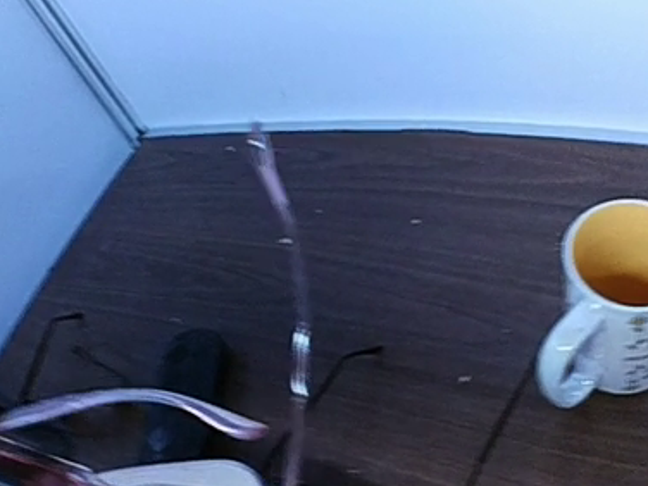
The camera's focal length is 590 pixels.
- lens-to-point at [473, 231] distance: 534 mm
- depth of the point at [319, 478]: 428 mm
- farther target (the point at [481, 369], the point at [192, 254]): the point at [192, 254]
- true distance the point at [319, 478] to the point at [300, 257]: 234 mm
- true distance the point at [481, 369] to the point at [192, 254]: 358 mm
- straight-line distance the point at [171, 452] to the point at [473, 231]: 333 mm
- the point at [624, 173] depth value: 515 mm
- closer to viewer the point at [171, 452] vs the point at [300, 257]: the point at [171, 452]
